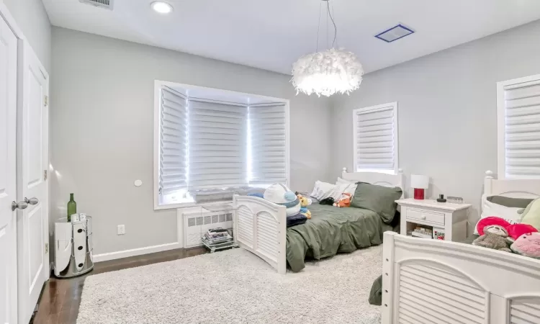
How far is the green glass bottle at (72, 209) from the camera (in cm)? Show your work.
Opposite edges: (70, 193), (70, 221)
Physical size: about 29.3 cm
Apparent size = 221 - 193 = 28 px
Focal length: about 280 px
Distance = focal length * physical size / apparent size = 280 * 29.3 / 28 = 293.0 cm
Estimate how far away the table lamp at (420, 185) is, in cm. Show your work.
Opposite edges: (419, 174), (419, 199)
Physical size: about 32.0 cm
Apparent size = 199 - 174 = 25 px
Distance = focal length * physical size / apparent size = 280 * 32.0 / 25 = 358.4 cm
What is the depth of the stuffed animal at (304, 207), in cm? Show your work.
Opposite edges: (303, 194), (308, 218)
Physical size: about 31.1 cm
Apparent size = sqrt((308 - 303)^2 + (218 - 194)^2) = 25 px
Distance = focal length * physical size / apparent size = 280 * 31.1 / 25 = 348.3 cm
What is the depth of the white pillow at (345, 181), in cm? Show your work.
Opposite edges: (337, 179), (356, 184)
Physical size: about 32.3 cm
Apparent size = sqrt((356 - 337)^2 + (184 - 179)^2) = 20 px
Distance = focal length * physical size / apparent size = 280 * 32.3 / 20 = 452.2 cm
